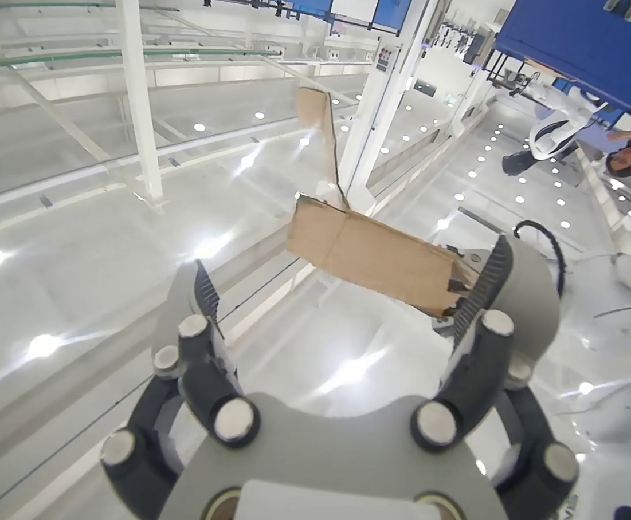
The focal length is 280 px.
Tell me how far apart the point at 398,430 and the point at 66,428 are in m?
4.038

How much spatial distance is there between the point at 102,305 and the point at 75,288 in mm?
364

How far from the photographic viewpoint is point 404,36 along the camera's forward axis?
14.107ft

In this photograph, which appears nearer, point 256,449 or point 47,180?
point 256,449

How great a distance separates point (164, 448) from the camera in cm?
7.5

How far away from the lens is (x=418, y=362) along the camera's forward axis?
3717 millimetres

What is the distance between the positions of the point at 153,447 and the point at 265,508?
0.042 meters

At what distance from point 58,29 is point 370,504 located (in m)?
5.499

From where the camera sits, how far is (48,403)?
277.5 centimetres

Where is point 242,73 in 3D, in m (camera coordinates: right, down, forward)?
(-1.331, -3.481, 4.790)

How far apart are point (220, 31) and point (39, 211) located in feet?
12.355

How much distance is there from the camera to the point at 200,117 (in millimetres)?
4576

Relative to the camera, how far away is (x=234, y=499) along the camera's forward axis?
0.053 m

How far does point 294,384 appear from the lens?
362.0 centimetres

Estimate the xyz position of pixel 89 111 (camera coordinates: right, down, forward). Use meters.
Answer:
(-3.276, -2.128, 3.724)

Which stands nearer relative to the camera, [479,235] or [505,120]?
[479,235]

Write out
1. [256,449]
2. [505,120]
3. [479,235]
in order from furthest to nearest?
[505,120], [479,235], [256,449]

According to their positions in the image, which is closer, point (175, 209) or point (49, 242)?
point (49, 242)

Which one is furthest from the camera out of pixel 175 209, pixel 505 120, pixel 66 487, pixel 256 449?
pixel 505 120

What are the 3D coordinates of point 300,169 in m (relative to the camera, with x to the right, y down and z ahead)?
(-0.235, -1.756, 5.197)

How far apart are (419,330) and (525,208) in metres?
3.746

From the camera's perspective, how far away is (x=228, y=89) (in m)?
4.954

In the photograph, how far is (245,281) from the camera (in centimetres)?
421.2
